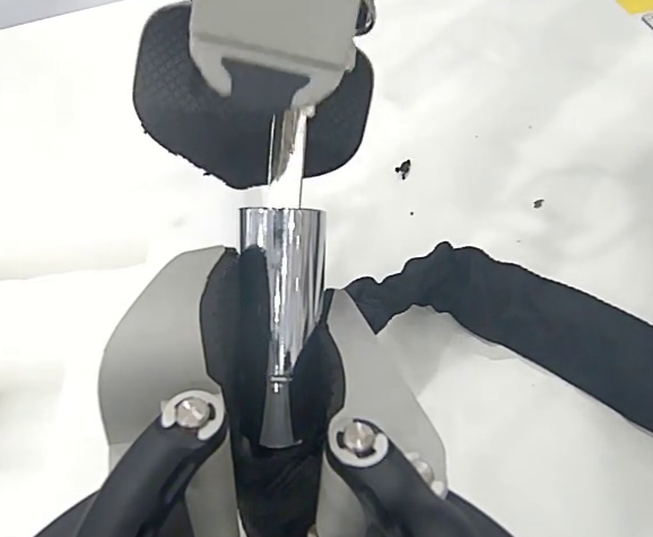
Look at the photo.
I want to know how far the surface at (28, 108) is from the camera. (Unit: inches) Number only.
16.3
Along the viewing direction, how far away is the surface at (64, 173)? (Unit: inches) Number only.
13.9
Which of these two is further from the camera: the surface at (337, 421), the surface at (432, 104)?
surface at (432, 104)
